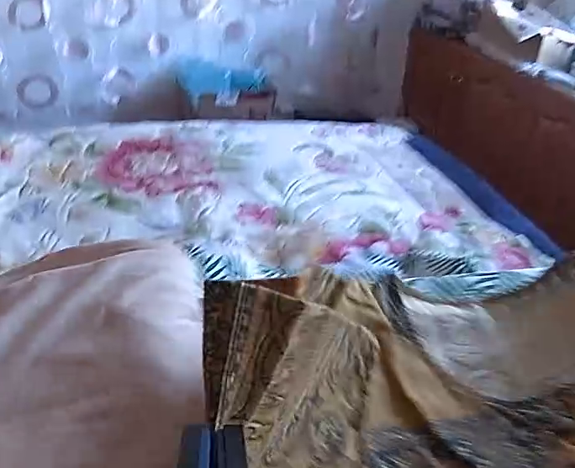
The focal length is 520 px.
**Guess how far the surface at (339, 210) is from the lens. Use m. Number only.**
1.027

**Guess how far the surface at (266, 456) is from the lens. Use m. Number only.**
0.215

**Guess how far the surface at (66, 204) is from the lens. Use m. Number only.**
0.919

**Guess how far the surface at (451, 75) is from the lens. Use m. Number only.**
1.977

